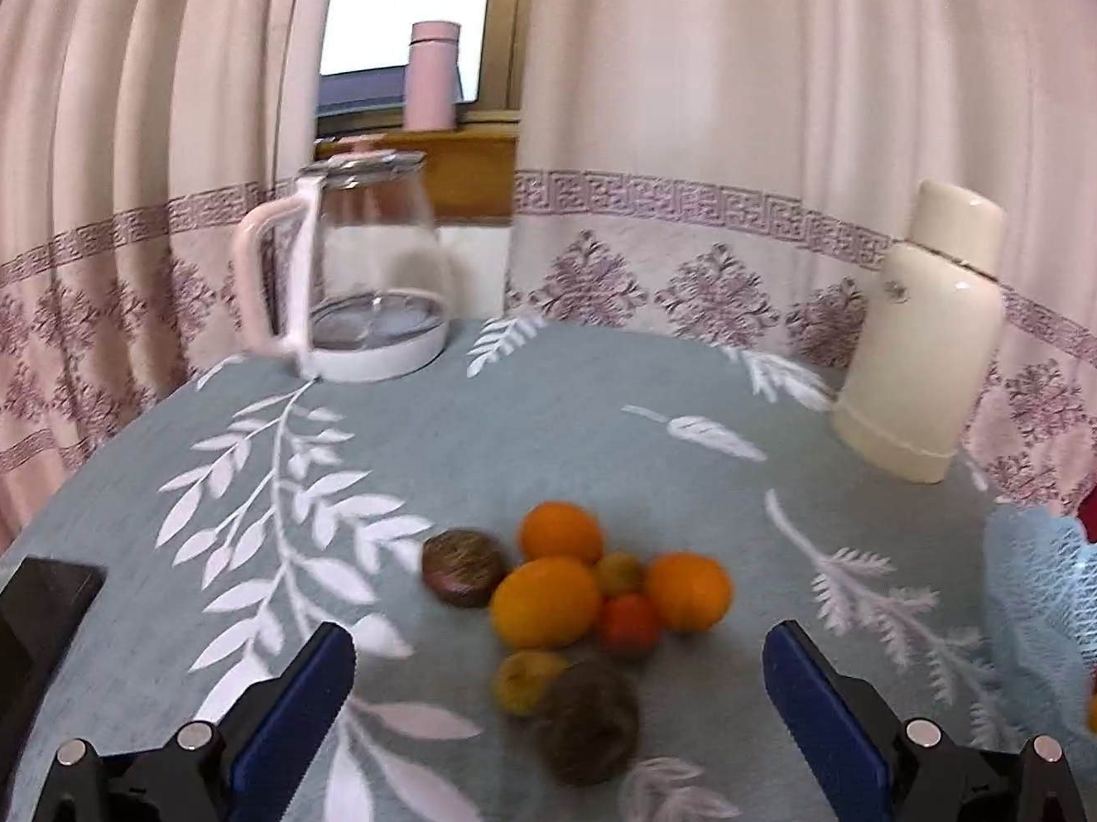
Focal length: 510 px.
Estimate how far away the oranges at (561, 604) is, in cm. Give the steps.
Actual size ≈ 4.5 cm
Edge pixels: (490, 604), (601, 604)
Size in the image = 601 − 490 = 111 px
Distance = focal length × actual size / size in the image = 510 × 4.5 / 111 = 20.7 cm
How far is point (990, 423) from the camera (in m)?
0.594
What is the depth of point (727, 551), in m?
0.264
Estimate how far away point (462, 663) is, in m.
0.198
